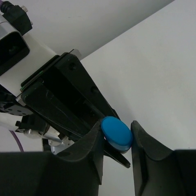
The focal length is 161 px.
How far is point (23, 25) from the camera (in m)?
0.126
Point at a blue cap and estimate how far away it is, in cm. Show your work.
Pixel: (116, 132)
Endpoints: (102, 119), (130, 147)
Span in the image = √((130 − 102)² + (147 − 119)²) = 40 px
Physical span ≈ 2.9 cm
Distance = focal length × physical span / span in the image = 161 × 2.9 / 40 = 11.7 cm
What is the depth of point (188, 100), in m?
0.429
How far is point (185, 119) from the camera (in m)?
0.413
